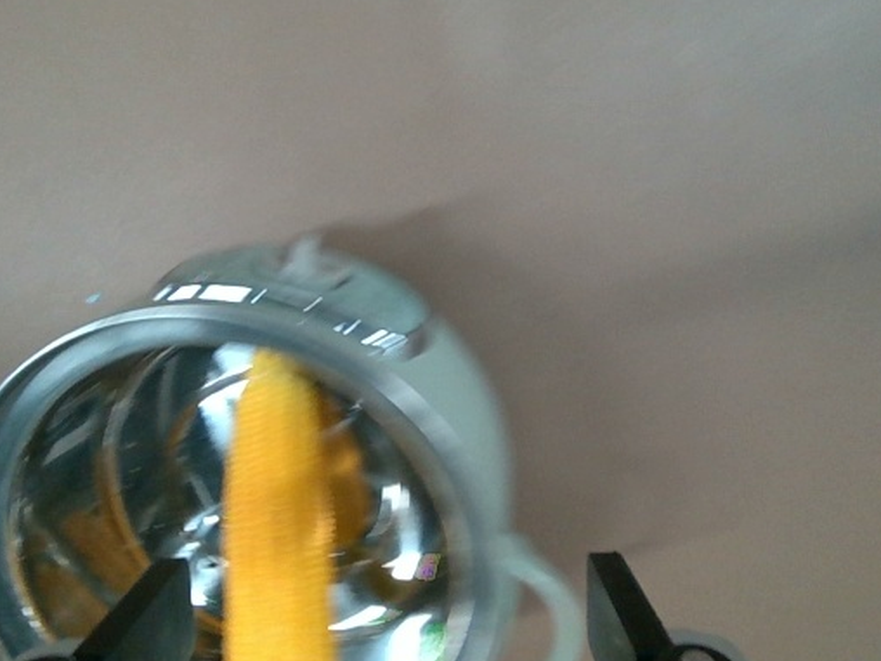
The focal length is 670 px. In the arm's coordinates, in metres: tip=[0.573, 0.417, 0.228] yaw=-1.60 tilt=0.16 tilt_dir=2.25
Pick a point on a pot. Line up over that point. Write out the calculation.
Pot: pixel (436, 422)
Going straight down, the gripper lands at: (436, 424)
Offset right in the image ≈ 0.000 m
Offset up in the image ≈ 0.001 m
Image right, in the arm's axes = (cos(yaw), sin(yaw)) = (cos(-1.60), sin(-1.60)) = (-0.029, -1.000)
Image up, in the arm's axes = (-sin(yaw), cos(yaw)) = (1.000, -0.029)
Move = offset right × image right + offset up × image up = 0.000 × (-0.029, -1.000) + 0.001 × (1.000, -0.029) = (0.001, 0.000) m
New position = tip + move = (0.573, 0.417) + (0.001, 0.000) = (0.574, 0.417) m
Distance to move = √(0.001² + 0.000²) = 0.001 m
Lined up already (within 0.02 m)? 0.001 < 0.02, so yes
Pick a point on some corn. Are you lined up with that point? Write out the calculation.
Corn: pixel (278, 542)
Going straight down, the gripper lands at: (436, 424)
Offset right in the image ≈ -0.074 m
Offset up in the image ≈ -0.067 m
Image right, in the arm's axes = (cos(yaw), sin(yaw)) = (cos(-1.60), sin(-1.60)) = (-0.029, -1.000)
Image up, in the arm's axes = (-sin(yaw), cos(yaw)) = (1.000, -0.029)
Move = offset right × image right + offset up × image up = -0.074 × (-0.029, -1.000) + (-0.067) × (1.000, -0.029) = (-0.065, 0.076) m
New position = tip + move = (0.573, 0.417) + (-0.065, 0.076) = (0.508, 0.493) m
Distance to move = √((-0.065)² + 0.076²) = 0.100 m
Lined up (within 0.02 m)? 0.100 ≥ 0.02, so no
